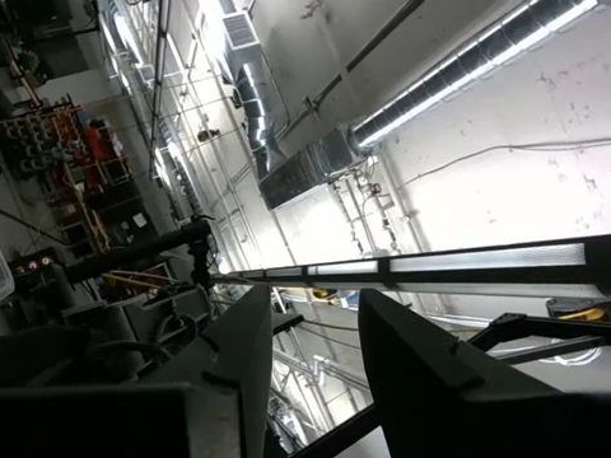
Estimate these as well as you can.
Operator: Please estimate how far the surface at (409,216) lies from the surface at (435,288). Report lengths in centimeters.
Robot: ~105.7cm
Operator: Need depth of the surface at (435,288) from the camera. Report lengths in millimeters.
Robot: ~1880mm
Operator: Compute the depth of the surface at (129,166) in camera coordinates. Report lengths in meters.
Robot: ~4.565m
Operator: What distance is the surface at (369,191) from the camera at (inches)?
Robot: ~116.4in
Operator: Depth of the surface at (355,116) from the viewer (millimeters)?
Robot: ~2964mm
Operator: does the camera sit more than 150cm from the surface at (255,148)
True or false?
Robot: True
